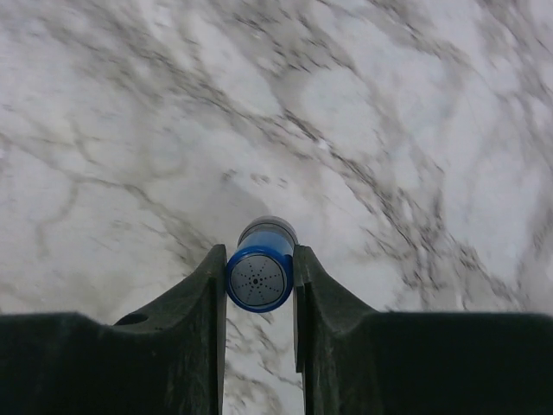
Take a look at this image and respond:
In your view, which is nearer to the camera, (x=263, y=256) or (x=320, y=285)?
(x=320, y=285)

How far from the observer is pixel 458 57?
0.748 feet

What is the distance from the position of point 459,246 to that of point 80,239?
0.876 ft

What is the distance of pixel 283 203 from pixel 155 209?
3.26 inches

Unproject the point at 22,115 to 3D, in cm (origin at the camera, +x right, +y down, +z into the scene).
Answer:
(-14.6, -5.3, 19.2)

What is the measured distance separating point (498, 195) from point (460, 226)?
3.7 cm

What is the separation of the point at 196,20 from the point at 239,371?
7.78 inches

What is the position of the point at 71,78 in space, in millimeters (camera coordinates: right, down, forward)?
(-118, -75, 192)

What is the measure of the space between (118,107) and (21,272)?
120mm

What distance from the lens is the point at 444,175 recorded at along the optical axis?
24.4 cm

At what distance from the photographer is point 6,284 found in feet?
0.686

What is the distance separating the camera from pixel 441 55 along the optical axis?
0.226 m

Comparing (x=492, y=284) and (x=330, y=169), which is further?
(x=492, y=284)

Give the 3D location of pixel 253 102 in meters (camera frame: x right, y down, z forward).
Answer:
(-0.015, -0.066, 0.212)

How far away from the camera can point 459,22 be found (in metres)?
0.223

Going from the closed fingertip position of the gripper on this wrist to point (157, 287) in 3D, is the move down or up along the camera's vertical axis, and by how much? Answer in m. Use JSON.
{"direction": "down", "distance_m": 0.034}

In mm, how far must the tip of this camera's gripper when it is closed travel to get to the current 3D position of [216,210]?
82

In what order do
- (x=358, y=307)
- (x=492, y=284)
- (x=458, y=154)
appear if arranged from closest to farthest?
(x=358, y=307), (x=458, y=154), (x=492, y=284)

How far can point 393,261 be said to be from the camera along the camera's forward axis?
25.2cm

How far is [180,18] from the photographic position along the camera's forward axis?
195 mm

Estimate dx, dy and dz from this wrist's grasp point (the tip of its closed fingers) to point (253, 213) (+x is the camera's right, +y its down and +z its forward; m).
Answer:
(-0.009, -0.016, 0.077)

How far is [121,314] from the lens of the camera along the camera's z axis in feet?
0.739

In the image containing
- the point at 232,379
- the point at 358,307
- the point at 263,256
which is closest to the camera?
the point at 232,379

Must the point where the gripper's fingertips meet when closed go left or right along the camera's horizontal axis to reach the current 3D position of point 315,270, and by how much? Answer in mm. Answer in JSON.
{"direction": "right", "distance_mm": 19}

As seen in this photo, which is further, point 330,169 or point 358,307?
point 330,169

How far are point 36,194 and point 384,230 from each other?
0.227m

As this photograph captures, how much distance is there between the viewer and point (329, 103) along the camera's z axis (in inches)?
8.65
